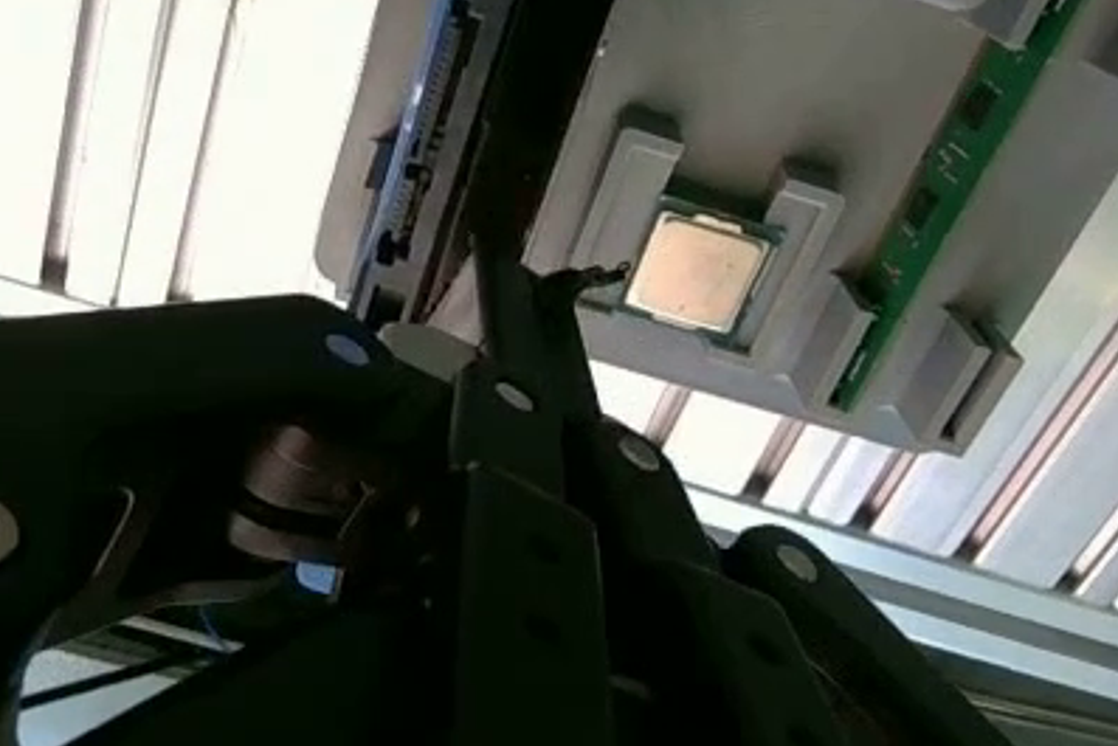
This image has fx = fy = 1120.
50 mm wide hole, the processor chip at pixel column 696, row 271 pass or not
Yes.

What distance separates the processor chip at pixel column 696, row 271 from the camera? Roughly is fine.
~0.31 m.

